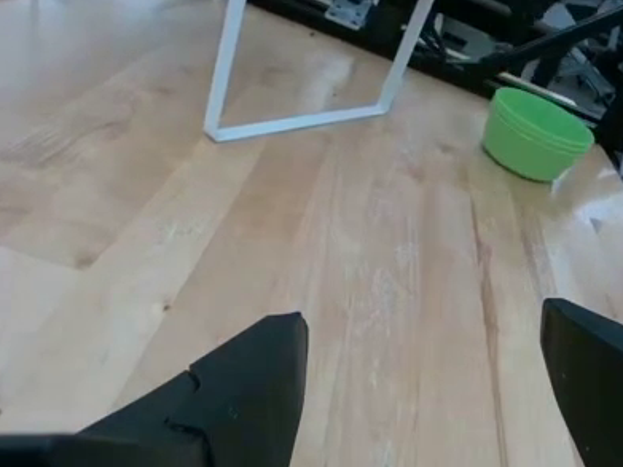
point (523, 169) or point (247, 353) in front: point (247, 353)
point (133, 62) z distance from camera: 48.2 centimeters
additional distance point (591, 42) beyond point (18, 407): 46.7 centimeters
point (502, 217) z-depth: 46.1 centimeters
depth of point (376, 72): 65.9 centimeters
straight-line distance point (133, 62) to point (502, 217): 36.4 centimeters
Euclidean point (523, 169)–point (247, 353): 52.0 centimeters
